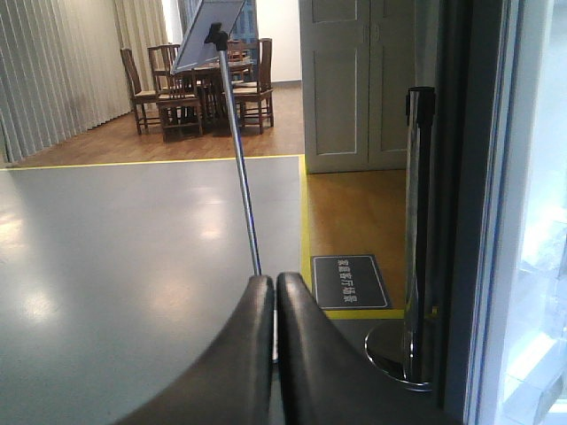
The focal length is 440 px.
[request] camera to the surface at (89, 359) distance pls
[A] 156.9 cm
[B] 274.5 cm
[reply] A
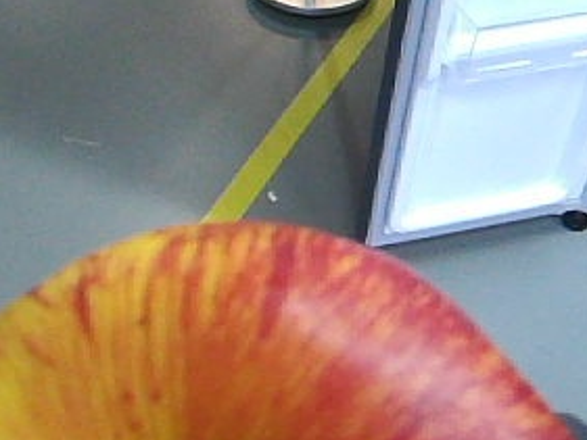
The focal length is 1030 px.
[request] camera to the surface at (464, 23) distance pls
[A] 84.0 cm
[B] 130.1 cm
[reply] B
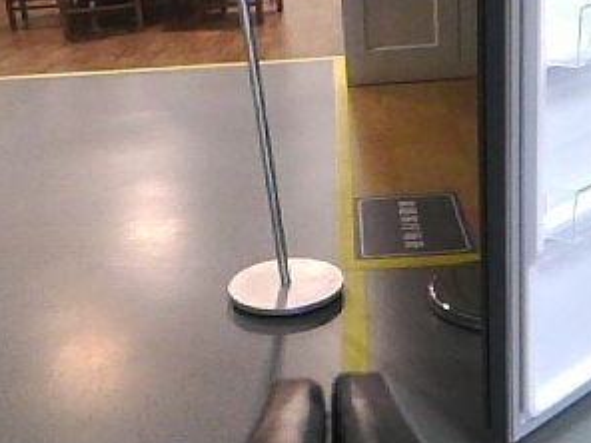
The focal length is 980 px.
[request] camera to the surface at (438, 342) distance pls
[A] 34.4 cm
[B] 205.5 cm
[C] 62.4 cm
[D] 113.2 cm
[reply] B
